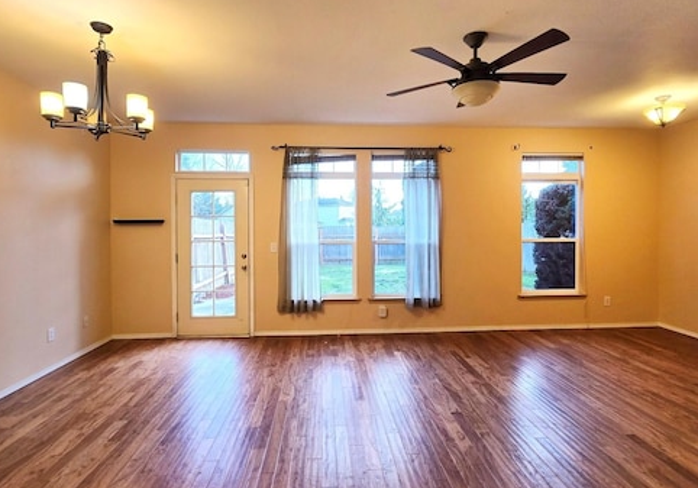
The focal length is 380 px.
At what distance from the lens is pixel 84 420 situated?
2781 millimetres

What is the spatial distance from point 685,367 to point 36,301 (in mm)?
6229

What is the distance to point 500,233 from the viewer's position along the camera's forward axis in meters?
5.16

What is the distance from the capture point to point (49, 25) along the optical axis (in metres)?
2.51

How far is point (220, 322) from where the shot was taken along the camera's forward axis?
16.2 feet

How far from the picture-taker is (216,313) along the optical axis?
4.93 m

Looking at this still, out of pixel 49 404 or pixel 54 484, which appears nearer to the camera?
pixel 54 484

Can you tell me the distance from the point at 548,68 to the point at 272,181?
3222 millimetres

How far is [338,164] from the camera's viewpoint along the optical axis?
502 cm

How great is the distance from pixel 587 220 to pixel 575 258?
0.54 metres

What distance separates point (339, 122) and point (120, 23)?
8.88 ft

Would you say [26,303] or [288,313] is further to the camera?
[288,313]

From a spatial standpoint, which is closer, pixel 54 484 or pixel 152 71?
pixel 54 484

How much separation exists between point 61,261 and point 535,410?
4.57 meters

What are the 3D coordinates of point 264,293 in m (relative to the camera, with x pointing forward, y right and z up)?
(4.94, -1.09, -0.64)

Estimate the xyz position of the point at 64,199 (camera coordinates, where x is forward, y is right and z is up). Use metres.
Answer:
(3.97, -2.92, 0.46)

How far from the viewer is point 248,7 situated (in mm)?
2330

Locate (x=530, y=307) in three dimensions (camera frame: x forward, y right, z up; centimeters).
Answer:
(522, 249, -87)

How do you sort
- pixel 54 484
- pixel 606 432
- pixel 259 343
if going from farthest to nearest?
1. pixel 259 343
2. pixel 606 432
3. pixel 54 484

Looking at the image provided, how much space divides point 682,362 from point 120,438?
200 inches

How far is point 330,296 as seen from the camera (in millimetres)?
5062

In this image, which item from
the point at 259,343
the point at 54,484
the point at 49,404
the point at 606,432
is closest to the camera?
the point at 54,484

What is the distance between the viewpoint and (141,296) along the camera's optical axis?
4843 millimetres
